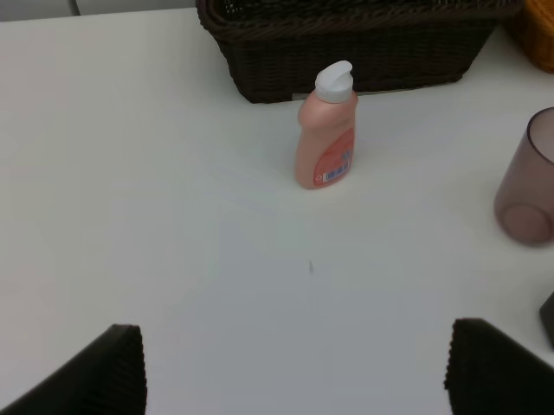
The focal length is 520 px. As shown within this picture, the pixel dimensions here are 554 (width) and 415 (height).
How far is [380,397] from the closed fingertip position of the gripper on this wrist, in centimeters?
27.5

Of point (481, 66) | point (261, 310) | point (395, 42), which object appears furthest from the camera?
point (481, 66)

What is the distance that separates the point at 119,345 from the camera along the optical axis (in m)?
0.11

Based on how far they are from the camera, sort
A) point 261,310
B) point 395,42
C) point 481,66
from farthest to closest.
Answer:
1. point 481,66
2. point 395,42
3. point 261,310

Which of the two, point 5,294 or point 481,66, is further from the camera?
point 481,66

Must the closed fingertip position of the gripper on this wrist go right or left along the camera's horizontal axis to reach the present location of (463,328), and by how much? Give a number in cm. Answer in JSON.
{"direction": "right", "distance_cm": 3.5}

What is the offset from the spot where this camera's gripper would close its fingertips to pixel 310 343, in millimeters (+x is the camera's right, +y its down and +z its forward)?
(18, 70, 272)

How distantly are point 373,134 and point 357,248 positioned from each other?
5.71 inches

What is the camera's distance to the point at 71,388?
9.1cm

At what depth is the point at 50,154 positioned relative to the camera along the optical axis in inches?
20.28

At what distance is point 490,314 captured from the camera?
0.41 m

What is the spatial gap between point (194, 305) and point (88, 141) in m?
0.22

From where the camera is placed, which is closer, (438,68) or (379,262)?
(379,262)

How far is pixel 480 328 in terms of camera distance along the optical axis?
11.2cm

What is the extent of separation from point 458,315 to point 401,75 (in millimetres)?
256

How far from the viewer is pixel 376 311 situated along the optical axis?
412 mm

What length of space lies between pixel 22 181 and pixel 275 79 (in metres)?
0.26

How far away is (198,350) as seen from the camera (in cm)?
39.1

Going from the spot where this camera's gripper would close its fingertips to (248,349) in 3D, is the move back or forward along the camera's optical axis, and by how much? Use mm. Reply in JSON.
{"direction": "forward", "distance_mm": 268}

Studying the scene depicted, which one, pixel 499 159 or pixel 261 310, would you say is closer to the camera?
pixel 261 310

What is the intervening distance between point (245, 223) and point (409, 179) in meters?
0.16

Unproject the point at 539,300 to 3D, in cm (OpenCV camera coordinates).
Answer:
(20.4, 7.1, 42.0)

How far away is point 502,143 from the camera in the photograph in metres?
0.53

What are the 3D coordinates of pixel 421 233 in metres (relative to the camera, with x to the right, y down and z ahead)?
(0.122, 0.020, 0.459)

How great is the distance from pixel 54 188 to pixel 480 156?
407 millimetres

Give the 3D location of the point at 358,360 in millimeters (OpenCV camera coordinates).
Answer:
(57, 110, 388)

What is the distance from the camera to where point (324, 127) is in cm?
41.3
